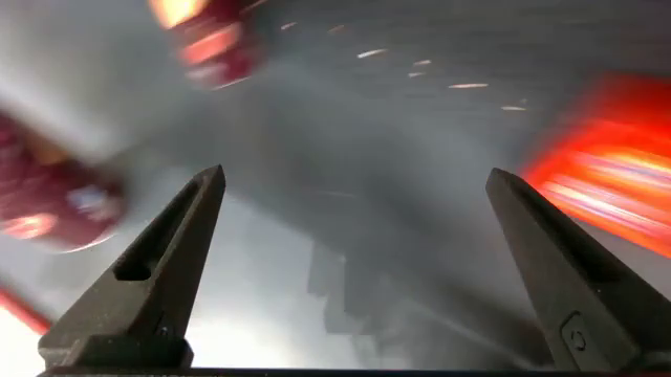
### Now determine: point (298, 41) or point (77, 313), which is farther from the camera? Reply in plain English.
Comparing point (298, 41) with point (77, 313), the object at greater depth is point (298, 41).

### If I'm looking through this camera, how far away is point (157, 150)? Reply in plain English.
From the lens, point (157, 150) is about 31.6 cm away.

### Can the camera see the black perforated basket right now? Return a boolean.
false

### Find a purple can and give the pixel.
(42, 199)

